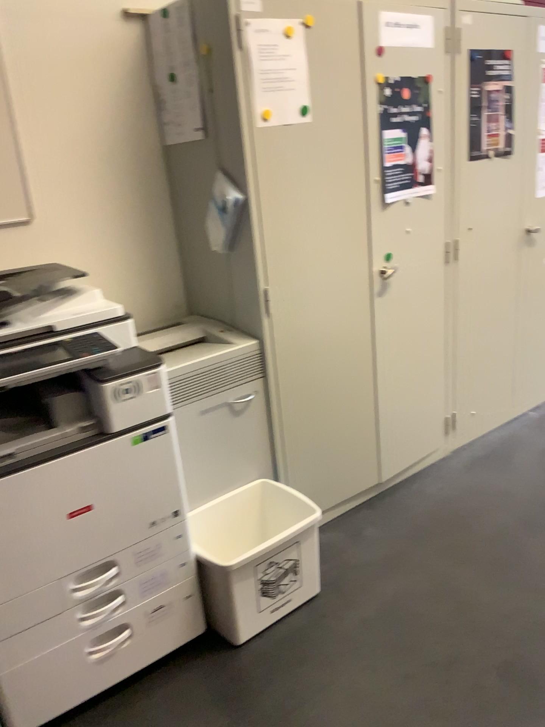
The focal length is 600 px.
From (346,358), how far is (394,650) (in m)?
1.01

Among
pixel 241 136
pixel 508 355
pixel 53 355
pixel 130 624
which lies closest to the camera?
pixel 53 355

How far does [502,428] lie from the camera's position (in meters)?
3.08

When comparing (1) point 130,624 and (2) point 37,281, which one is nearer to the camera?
(1) point 130,624

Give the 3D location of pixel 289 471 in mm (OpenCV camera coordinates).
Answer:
(68, 433, 2252)

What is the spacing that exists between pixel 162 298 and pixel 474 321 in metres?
1.46

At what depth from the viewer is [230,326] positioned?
219 centimetres

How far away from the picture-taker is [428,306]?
8.36ft

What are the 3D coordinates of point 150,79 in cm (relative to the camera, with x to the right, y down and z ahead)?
(-42, -96, 211)

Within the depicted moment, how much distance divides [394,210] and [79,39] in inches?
48.7

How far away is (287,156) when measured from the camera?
1.95 m

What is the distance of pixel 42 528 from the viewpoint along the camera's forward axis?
1.48 m

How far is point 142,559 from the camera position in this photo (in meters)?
1.67

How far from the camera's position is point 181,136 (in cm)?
202

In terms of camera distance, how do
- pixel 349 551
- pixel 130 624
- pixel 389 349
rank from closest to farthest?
pixel 130 624 < pixel 349 551 < pixel 389 349

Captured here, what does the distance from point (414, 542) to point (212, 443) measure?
0.85 m

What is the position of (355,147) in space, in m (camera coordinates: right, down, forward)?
(0.29, -0.72, 2.10)

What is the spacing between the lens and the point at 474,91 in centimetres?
248

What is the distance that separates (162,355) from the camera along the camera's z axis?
1.91m

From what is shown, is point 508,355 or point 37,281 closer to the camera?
point 37,281

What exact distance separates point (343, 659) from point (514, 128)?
224cm

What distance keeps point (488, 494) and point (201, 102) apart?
1.88 metres

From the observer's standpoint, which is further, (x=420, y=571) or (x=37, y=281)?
(x=420, y=571)
